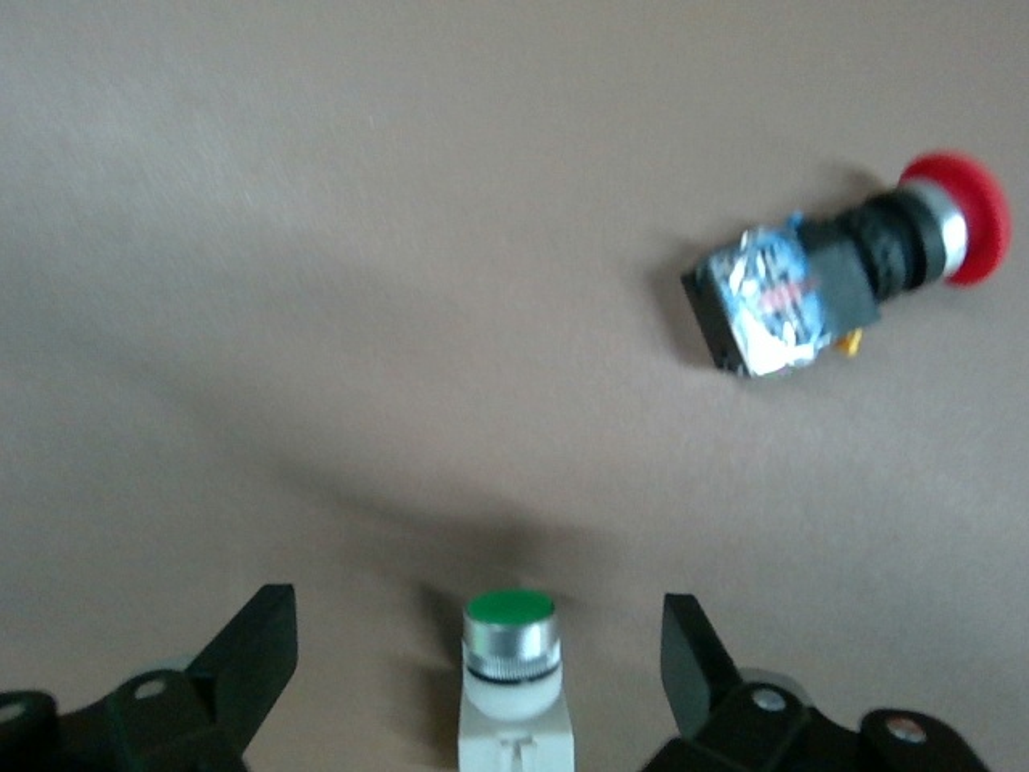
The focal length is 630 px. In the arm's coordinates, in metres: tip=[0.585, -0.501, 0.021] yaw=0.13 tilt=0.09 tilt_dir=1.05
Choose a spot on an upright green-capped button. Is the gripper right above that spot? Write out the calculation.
Upright green-capped button: at (510, 669)
Spot straight below the gripper: (480, 628)
Offset right in the picture: about 0.008 m
Offset up in the picture: about -0.009 m
Picture right, in the arm's axes = (cos(yaw), sin(yaw)) = (cos(0.13), sin(0.13)) = (0.992, 0.130)
Picture up, in the arm's axes = (-sin(yaw), cos(yaw)) = (-0.130, 0.992)
Move = offset right * picture right + offset up * picture up = 0.008 * (0.992, 0.130) + (-0.009) * (-0.130, 0.992) = (0.009, -0.008) m
Target = tip + move = (0.585, -0.501) + (0.009, -0.008) = (0.594, -0.509) m
Distance to move = sqrt(0.009^2 + (-0.008)^2) = 0.012 m
Lined up (within 0.02 m)? 0.012 < 0.02, so yes
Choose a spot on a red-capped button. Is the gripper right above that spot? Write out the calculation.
Red-capped button: at (844, 295)
Spot straight below the gripper: (480, 628)
Offset right in the picture: about 0.099 m
Offset up in the picture: about 0.086 m
Picture right, in the arm's axes = (cos(yaw), sin(yaw)) = (cos(0.13), sin(0.13)) = (0.992, 0.130)
Picture up, in the arm's axes = (-sin(yaw), cos(yaw)) = (-0.130, 0.992)
Move = offset right * picture right + offset up * picture up = 0.099 * (0.992, 0.130) + 0.086 * (-0.130, 0.992) = (0.087, 0.098) m
Target = tip + move = (0.585, -0.501) + (0.087, 0.098) = (0.672, -0.403) m
Distance to move = sqrt(0.087^2 + 0.098^2) = 0.131 m
Lined up (within 0.02 m)? 0.131 >= 0.02, so no
